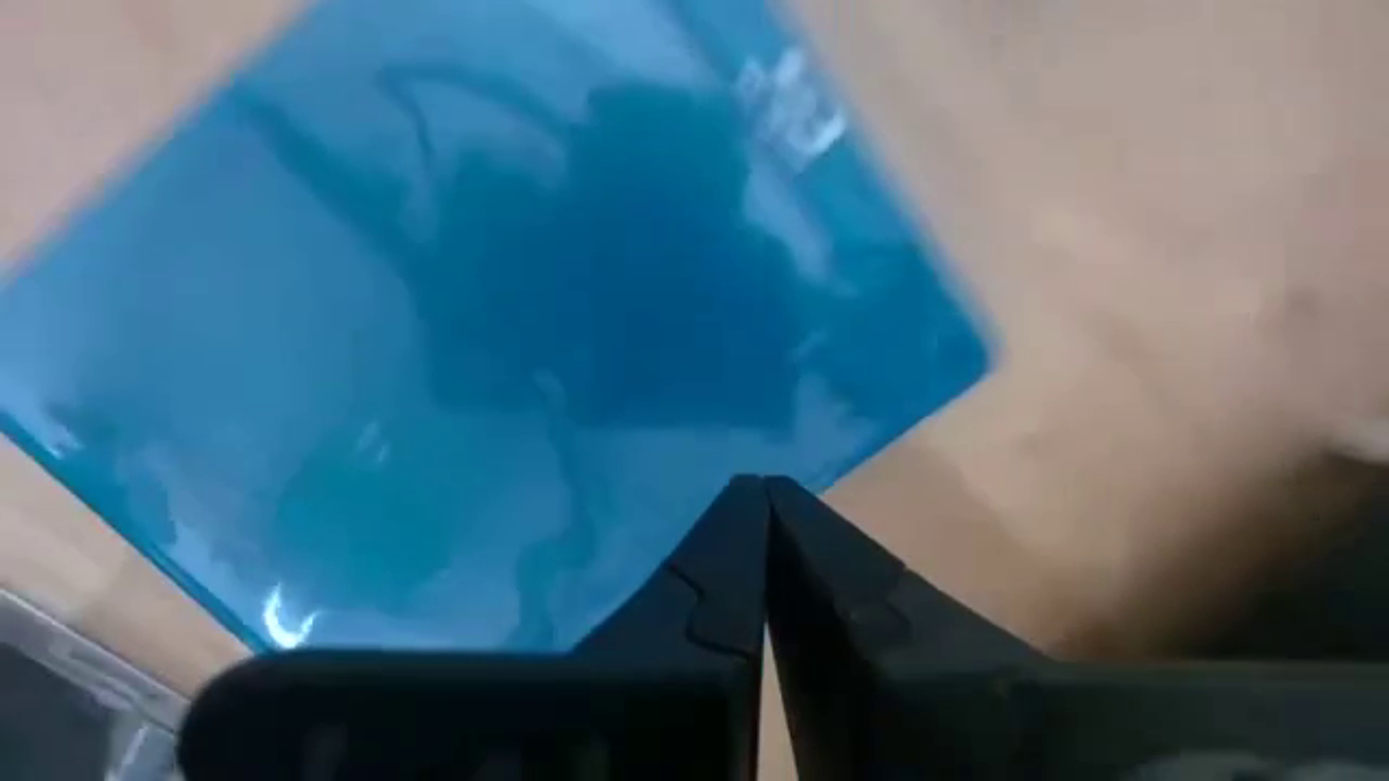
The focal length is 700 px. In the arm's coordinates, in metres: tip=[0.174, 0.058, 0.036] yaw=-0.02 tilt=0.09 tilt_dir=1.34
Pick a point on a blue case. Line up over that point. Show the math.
Blue case: pixel (500, 283)
Spot straight below the gripper: (734, 401)
Gap right in the image ≈ -0.052 m
Gap up in the image ≈ 0.027 m
Image right, in the arm's axes = (cos(yaw), sin(yaw)) = (cos(-0.02), sin(-0.02)) = (1.000, -0.020)
Image up, in the arm's axes = (-sin(yaw), cos(yaw)) = (0.020, 1.000)
Move = gap right * image right + gap up * image up = -0.052 * (1.000, -0.020) + 0.027 * (0.020, 1.000) = (-0.051, 0.028) m
Goal = tip + move = (0.174, 0.058) + (-0.051, 0.028) = (0.123, 0.086) m
Length of the move = sqrt((-0.051)^2 + 0.028^2) = 0.058 m
Lined up before moving (within 0.02 m)? 0.058 >= 0.02, so no
